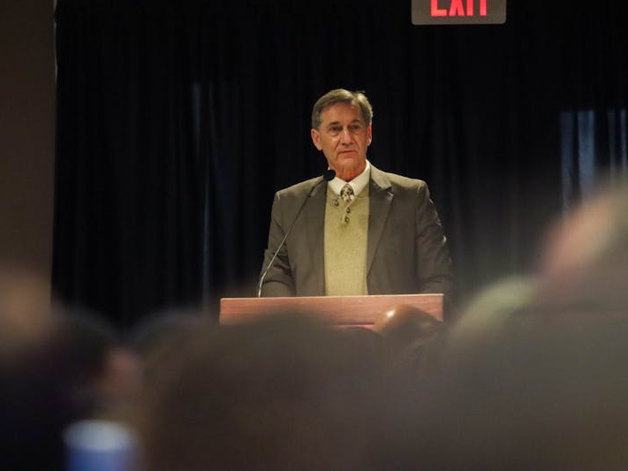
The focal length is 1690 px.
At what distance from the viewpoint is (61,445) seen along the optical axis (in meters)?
0.73

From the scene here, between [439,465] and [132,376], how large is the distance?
140 millimetres

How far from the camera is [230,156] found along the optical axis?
8966 mm

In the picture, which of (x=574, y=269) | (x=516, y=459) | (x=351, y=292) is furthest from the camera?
(x=351, y=292)

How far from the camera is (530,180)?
862 cm

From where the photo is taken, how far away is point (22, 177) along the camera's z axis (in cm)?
908

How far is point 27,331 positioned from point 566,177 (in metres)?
8.01

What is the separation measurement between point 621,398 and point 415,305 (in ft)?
7.80

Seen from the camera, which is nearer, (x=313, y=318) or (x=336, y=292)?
(x=313, y=318)

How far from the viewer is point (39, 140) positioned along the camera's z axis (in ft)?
30.2

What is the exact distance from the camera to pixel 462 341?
2.35ft

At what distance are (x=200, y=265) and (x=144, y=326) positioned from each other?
777 cm

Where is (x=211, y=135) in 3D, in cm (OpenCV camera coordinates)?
(-55, -53, 900)

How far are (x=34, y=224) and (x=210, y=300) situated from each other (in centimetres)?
111

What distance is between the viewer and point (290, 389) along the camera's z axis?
2.38 ft

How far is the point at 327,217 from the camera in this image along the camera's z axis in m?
5.99

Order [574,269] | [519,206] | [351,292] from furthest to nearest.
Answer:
[519,206] → [351,292] → [574,269]

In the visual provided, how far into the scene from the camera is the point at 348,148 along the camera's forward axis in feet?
19.7

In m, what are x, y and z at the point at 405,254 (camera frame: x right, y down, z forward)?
(0.32, 0.06, 5.80)

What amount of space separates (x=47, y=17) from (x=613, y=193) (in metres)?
3.22

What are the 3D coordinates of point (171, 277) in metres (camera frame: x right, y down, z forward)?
(-0.75, 0.22, 8.89)

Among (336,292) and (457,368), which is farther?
(336,292)

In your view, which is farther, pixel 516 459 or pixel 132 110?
pixel 132 110
